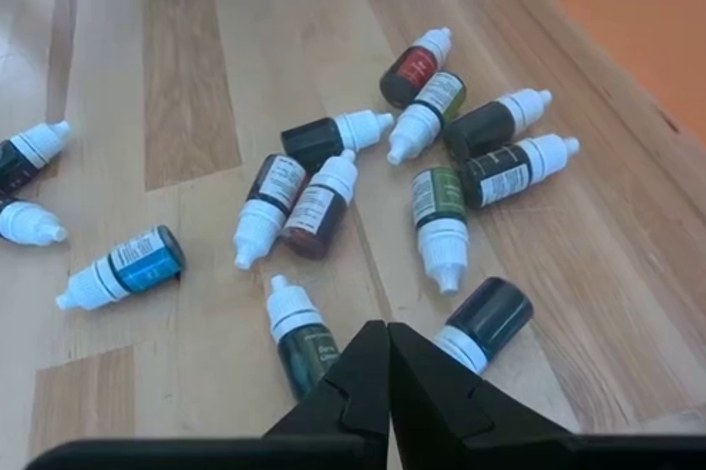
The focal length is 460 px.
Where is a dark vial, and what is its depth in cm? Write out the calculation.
Position in the image: (313, 222)
Edge pixels: (303, 192), (345, 213)
Size in pixels = sqrt((345 - 303)^2 + (213 - 192)^2) = 47 px
Actual size: about 1.8 cm
Depth = focal length * actual size / size in pixels = 460 * 1.8 / 47 = 17.6 cm
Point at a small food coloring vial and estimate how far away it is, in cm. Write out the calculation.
Position in the image: (0, 215)
Edge pixels: (7, 240), (19, 200)
Size in pixels = sqrt((19 - 7)^2 + (240 - 200)^2) = 42 px
Actual size: about 1.7 cm
Depth = focal length * actual size / size in pixels = 460 * 1.7 / 42 = 18.6 cm
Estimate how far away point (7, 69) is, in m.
0.277
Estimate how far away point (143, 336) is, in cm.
17.4
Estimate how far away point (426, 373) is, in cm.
7.7
